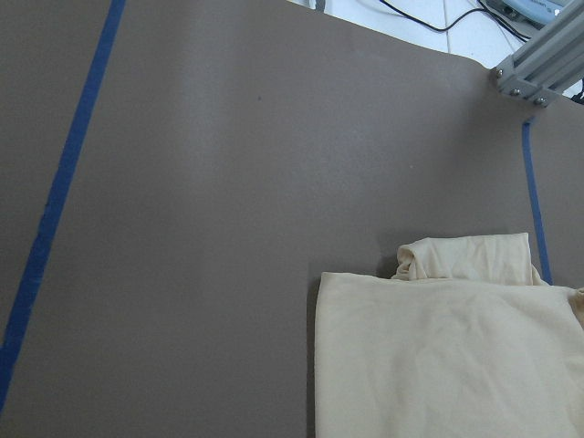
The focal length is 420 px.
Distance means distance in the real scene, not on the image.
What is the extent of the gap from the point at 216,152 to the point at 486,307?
9.45 inches

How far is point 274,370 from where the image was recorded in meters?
0.27

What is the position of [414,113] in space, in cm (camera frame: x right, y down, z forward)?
(11.4, -10.1, 39.6)

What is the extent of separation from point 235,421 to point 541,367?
24.6 cm

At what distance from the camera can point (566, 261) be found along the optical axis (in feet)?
1.30

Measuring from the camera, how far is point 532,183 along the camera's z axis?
16.41 inches

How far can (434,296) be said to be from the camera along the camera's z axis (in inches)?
12.73

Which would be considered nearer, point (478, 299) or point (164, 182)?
point (164, 182)

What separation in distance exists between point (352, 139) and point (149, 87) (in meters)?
0.17

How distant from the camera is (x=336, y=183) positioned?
340 mm

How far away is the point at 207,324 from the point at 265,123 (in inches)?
6.35

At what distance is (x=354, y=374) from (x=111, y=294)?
16.5 cm

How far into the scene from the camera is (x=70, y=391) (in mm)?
233

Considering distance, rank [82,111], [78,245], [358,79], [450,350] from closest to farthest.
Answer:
[78,245], [82,111], [450,350], [358,79]

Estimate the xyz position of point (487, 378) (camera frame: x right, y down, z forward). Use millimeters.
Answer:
(147, 118, 320)

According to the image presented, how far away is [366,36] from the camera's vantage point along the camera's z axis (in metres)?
0.41

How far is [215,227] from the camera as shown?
0.29m

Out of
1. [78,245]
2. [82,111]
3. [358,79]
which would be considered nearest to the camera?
[78,245]

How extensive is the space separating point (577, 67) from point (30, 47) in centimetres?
47.0

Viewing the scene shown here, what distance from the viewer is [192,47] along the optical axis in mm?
339

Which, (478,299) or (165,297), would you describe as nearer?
(165,297)

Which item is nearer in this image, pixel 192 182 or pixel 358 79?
pixel 192 182

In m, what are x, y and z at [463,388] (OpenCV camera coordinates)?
(0.126, 0.123, 0.312)
